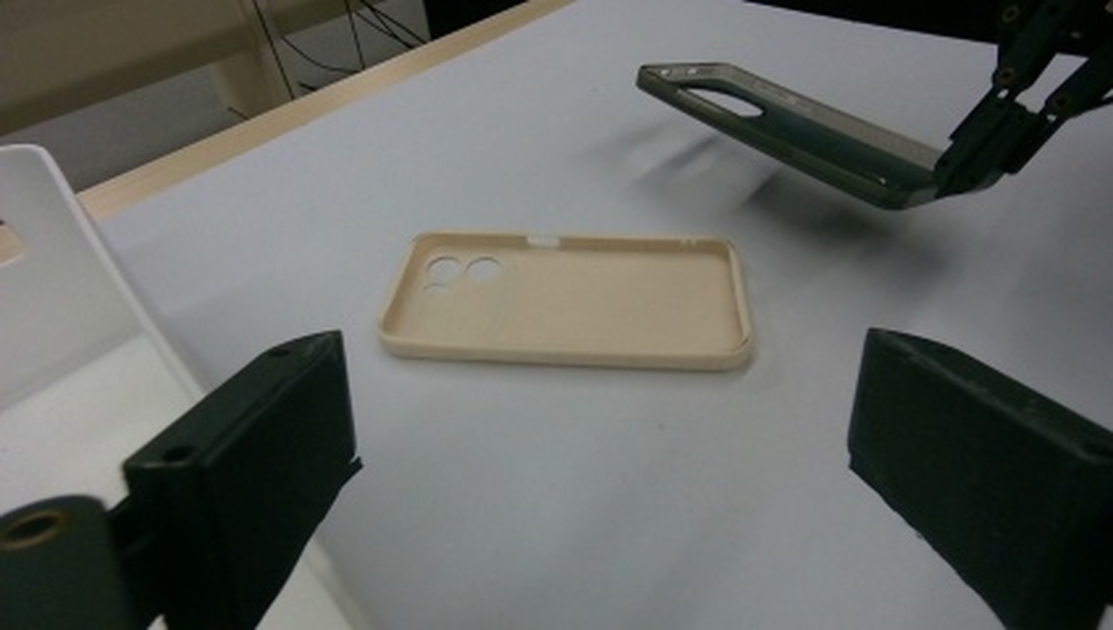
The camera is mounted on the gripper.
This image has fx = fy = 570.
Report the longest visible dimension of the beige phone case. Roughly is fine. 170 millimeters
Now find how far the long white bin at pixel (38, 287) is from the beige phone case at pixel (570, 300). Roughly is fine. 231 millimeters
